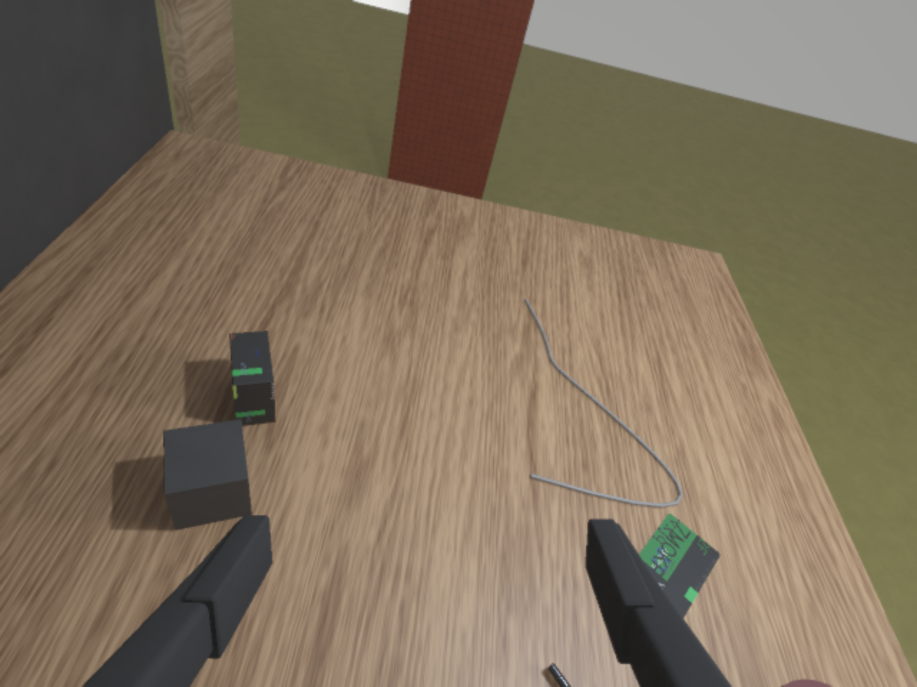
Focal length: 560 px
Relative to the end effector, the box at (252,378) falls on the left.
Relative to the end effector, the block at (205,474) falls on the left.
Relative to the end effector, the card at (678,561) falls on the right.
